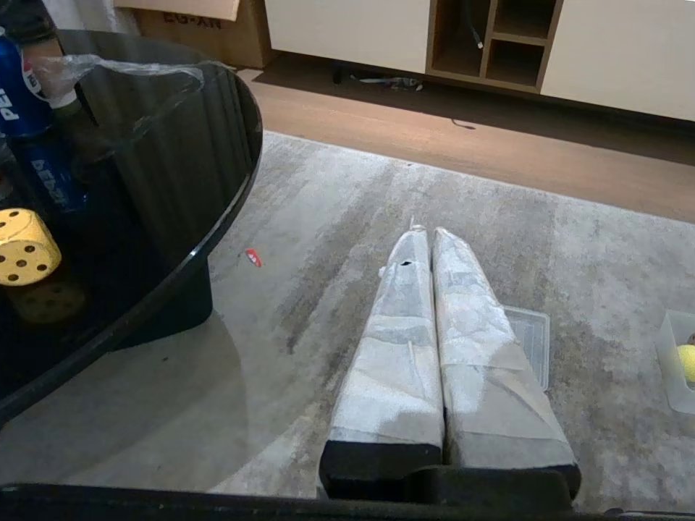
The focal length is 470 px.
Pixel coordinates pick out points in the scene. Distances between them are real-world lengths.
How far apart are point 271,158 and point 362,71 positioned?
2.164 feet

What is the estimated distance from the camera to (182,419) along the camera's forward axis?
2.647ft

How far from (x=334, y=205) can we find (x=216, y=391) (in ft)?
1.837

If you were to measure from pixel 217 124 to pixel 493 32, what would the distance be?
105.3 centimetres

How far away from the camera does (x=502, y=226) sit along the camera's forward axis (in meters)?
1.135

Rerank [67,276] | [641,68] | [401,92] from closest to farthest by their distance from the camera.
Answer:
[67,276], [641,68], [401,92]

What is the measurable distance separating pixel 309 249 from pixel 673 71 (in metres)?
1.110

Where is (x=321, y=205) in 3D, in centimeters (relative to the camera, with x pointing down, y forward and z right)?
(-13.9, 121.5, -6.4)

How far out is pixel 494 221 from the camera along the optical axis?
115.0cm

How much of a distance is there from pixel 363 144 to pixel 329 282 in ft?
1.934

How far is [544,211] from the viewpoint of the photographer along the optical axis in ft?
3.847

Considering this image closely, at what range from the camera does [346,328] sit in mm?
925

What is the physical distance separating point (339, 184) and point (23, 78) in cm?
78.1

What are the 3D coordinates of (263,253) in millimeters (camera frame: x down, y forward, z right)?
(-15, 1091, -191)

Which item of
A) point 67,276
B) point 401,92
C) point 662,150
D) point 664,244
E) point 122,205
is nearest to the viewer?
point 67,276

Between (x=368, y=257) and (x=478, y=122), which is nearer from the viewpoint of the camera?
(x=368, y=257)

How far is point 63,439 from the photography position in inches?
31.21

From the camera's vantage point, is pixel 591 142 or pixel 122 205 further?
pixel 591 142

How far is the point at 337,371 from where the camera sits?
0.856m

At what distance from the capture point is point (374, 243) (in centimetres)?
110.2

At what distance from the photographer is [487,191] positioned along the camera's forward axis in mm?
1242

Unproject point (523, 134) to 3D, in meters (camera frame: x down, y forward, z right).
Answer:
(-0.400, 1.458, 0.561)
